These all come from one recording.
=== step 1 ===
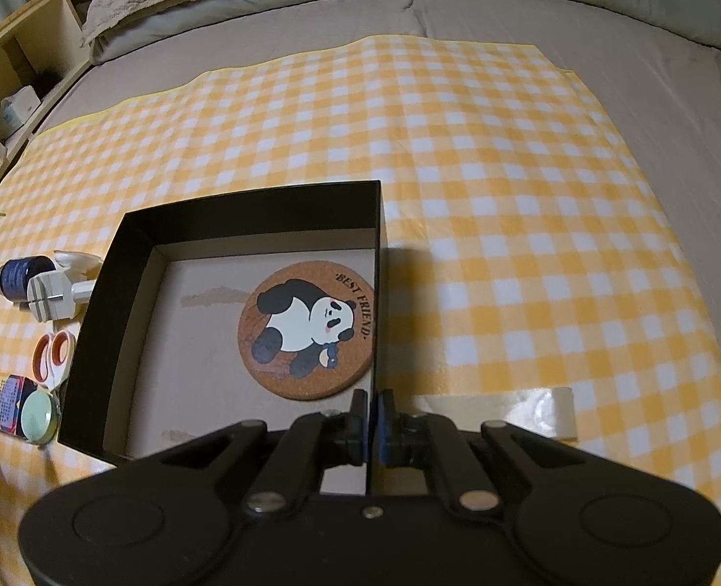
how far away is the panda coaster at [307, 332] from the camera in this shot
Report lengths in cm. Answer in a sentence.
I'd say 23.1 cm.
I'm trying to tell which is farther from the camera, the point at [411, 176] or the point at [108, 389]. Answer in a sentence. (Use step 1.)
The point at [411, 176] is further away.
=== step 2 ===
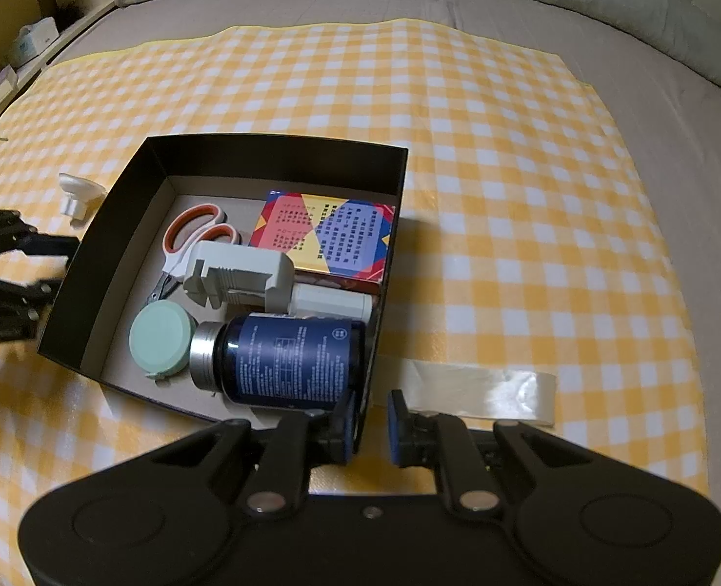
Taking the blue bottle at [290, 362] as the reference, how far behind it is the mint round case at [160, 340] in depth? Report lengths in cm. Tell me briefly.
Roughly 4.1 cm.
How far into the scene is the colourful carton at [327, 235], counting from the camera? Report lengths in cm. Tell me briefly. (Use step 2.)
Somewhere near 22.7 cm.
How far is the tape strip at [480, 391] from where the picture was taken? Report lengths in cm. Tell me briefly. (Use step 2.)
Estimated at 20.7 cm.
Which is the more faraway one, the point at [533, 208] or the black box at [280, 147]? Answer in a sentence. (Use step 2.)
The point at [533, 208] is further away.
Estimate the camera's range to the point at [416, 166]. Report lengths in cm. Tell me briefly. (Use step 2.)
29.3 cm or so.
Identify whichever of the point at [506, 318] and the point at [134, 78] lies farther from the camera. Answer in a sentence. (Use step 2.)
I think the point at [134, 78].
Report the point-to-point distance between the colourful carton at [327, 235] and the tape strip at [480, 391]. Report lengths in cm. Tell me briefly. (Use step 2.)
Around 13.5 cm, point to point.
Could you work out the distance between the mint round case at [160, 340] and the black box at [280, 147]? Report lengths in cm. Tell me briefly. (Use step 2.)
Approximately 14.8 cm.
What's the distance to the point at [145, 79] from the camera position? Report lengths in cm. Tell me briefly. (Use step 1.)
Around 51.5 cm.
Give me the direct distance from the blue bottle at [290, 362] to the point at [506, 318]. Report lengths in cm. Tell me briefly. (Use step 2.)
Best guess: 14.7 cm.
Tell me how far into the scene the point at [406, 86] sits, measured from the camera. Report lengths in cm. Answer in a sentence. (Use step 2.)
Its depth is about 34.5 cm.
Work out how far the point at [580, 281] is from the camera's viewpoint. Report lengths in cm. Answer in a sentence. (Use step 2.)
That's 24.5 cm.
